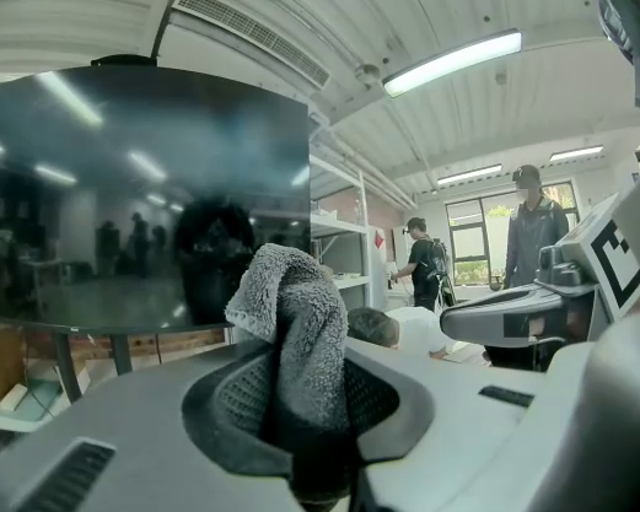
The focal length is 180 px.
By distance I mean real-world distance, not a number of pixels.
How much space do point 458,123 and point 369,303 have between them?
2950mm

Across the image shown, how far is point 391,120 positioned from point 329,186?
1627mm

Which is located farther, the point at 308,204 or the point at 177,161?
the point at 308,204

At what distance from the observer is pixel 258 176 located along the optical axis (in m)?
0.46

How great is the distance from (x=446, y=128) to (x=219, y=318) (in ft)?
11.72

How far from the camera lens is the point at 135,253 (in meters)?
0.29

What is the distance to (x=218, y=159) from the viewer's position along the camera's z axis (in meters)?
0.39

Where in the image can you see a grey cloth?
[292,329]

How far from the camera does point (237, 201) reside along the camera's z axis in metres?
0.43

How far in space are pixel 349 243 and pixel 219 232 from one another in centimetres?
159.4

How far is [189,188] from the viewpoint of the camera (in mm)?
355

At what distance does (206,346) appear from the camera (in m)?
1.17

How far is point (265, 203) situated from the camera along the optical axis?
1.551 ft

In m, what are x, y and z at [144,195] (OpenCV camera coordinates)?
(-0.383, -0.130, 0.295)

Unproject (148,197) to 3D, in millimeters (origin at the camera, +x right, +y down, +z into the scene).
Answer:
(-375, -128, 300)

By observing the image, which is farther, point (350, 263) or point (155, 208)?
point (350, 263)

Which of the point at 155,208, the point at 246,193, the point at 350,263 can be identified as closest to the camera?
the point at 155,208

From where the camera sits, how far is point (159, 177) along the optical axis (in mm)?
311
